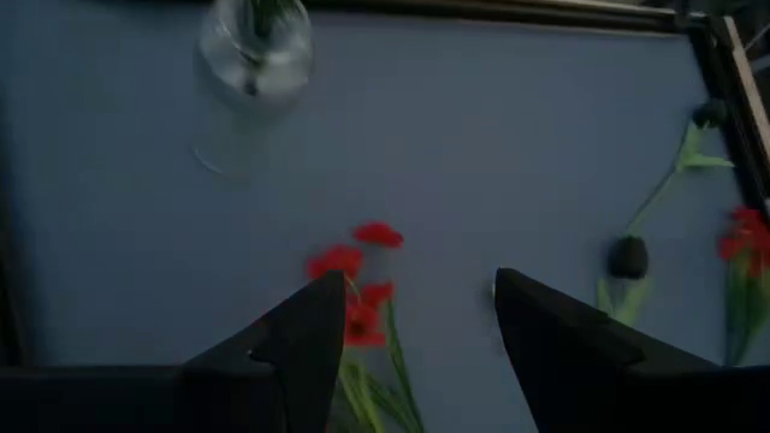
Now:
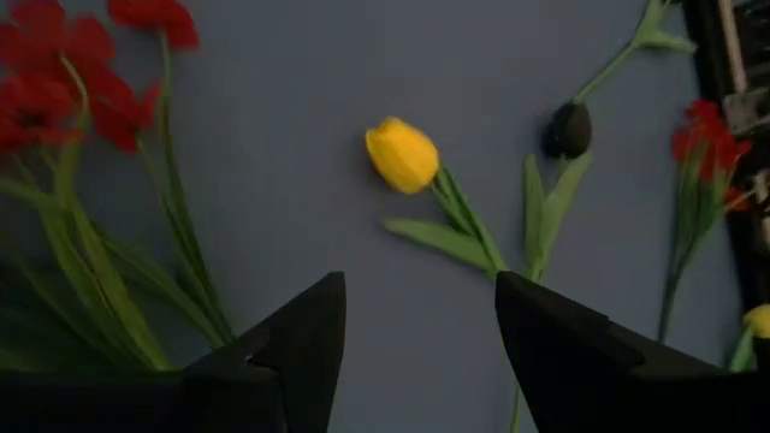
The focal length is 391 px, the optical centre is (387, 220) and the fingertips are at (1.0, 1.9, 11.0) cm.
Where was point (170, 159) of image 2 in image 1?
[393, 327]
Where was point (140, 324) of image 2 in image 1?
out of view
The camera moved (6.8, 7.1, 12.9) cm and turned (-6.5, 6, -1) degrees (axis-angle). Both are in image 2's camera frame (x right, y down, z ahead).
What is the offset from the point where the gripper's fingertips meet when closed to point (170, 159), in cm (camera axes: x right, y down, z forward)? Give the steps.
Same point in image 1: (393, 327)
Lens distortion: small
Without the rotation = (393, 327) rotated by (6.5, -6, 1) degrees = (351, 281)
Shift in x = 351 - 170 = 181 px
Pixels from centre = 351 - 387 = -36 px
Depth = (focal length * move right - pixels from centre * move ahead) / shift = (391 * 6.8 - (-36) * 12.9) / 181 = (2658.8 - (-464.4)) / 181 = 3123.2 / 181 = 17.3 cm
Right of the camera ≈ -9.8 cm
Down from the camera ≈ -2.7 cm
From the fingertips = (right, down, depth) - fingertips = (-9.8, -2.7, 17.3) - (1.0, 1.9, 11.0) = (-10.8, -4.6, 6.3) cm
Is that point where the fingertips would close? no
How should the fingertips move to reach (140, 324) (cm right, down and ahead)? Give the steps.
Same point in image 1: out of view, so can't triangulate
Depth ≈ 16.2 cm
Right of the camera ≈ -10.4 cm
Down from the camera ≈ 4.4 cm
From the fingertips = (right, down, depth) - fingertips = (-10.4, 4.4, 16.2) - (1.0, 1.9, 11.0) = (-11.4, 2.5, 5.2) cm
Is that point where the fingertips would close? no
